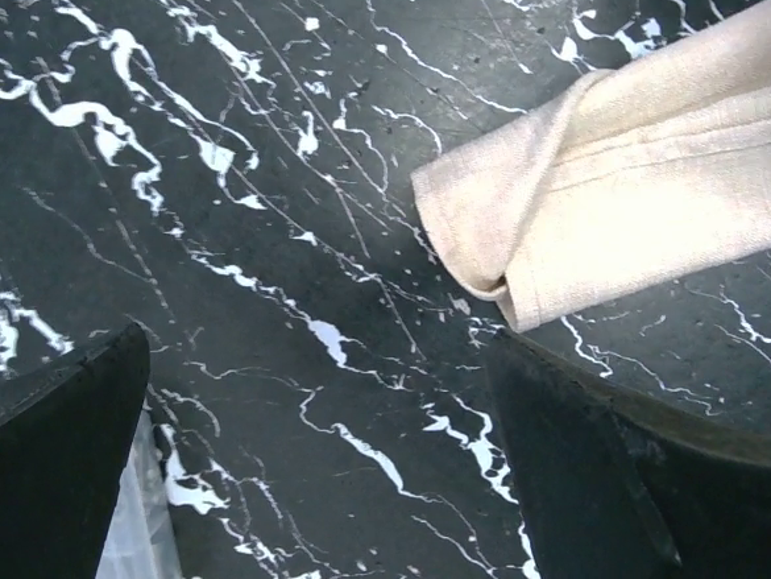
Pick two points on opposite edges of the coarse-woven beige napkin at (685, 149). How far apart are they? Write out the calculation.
Actual span ≈ 8.9 cm
Edge pixels: (645, 57), (734, 258)
Span in pixels = √((734 − 645)² + (258 − 57)²) = 220 px
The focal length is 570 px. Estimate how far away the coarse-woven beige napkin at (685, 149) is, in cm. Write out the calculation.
Distance = focal length × actual span / span in pixels = 570 × 8.9 / 220 = 23.1 cm
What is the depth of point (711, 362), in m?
0.257
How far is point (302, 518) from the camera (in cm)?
31.4
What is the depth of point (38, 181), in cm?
31.7
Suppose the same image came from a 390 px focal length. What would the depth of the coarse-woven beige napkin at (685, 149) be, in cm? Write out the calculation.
Distance = focal length × actual span / span in pixels = 390 × 8.9 / 220 = 15.8 cm
